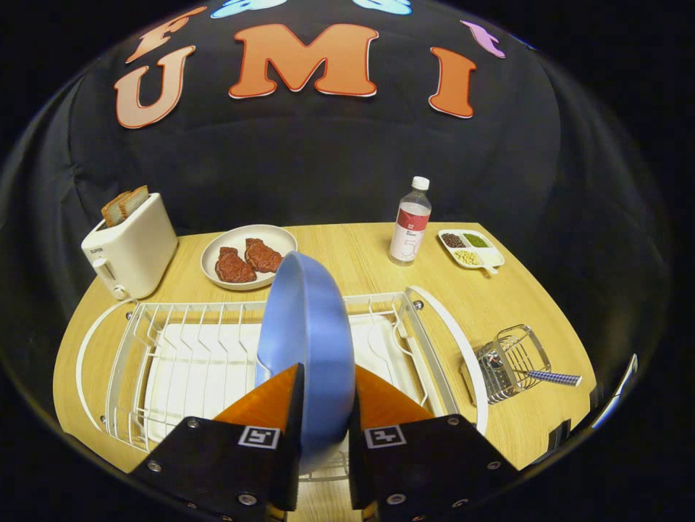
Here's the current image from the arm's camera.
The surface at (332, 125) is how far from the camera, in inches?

Around 18.7 inches.

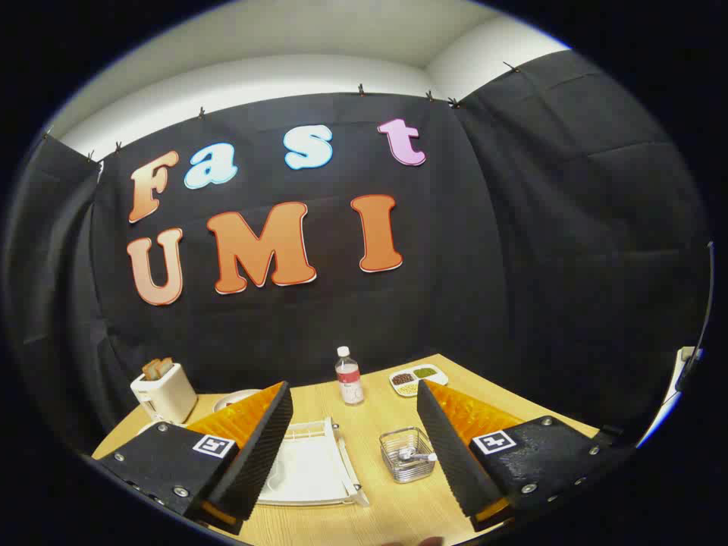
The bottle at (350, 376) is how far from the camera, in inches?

Around 21.5 inches.

